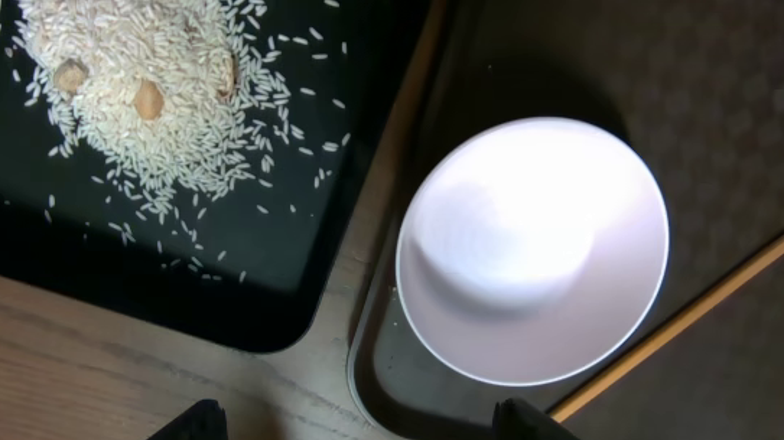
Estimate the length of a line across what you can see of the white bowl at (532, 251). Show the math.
Actual span ≈ 12.0 cm
Opposite edges: (431, 351), (631, 152)
Apparent span = √((631 − 431)² + (351 − 152)²) = 282 px
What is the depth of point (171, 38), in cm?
21.2
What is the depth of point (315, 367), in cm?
26.6
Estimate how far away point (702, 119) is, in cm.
23.5
